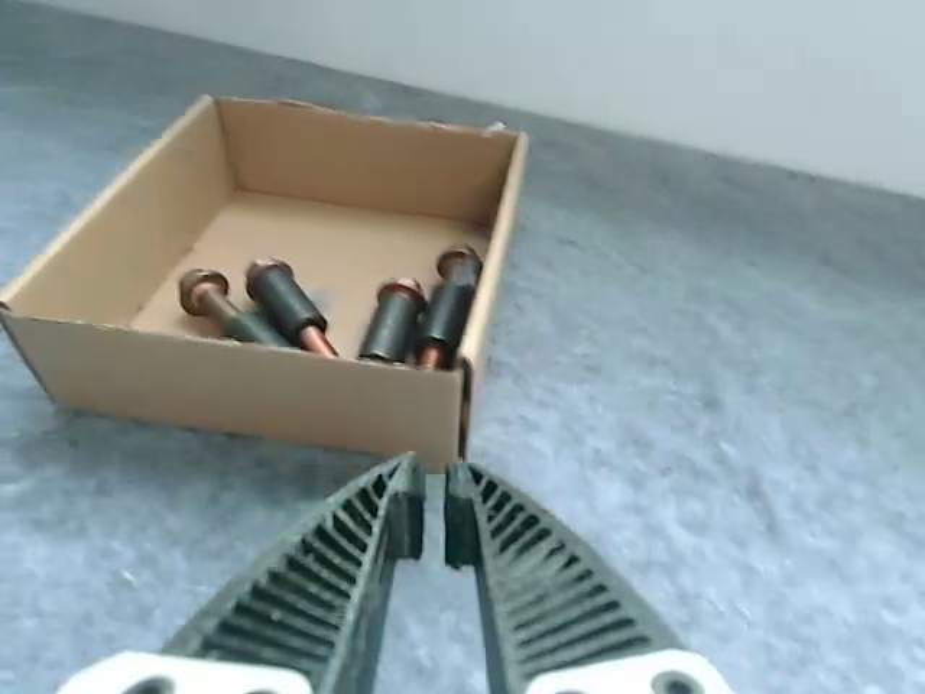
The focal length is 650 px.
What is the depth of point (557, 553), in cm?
9.8
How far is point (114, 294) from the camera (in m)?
0.257
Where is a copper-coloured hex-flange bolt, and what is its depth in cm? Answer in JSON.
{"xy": [294, 314], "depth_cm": 25.2}
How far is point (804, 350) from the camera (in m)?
0.278
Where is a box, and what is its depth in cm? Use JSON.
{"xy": [354, 198], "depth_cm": 32.7}
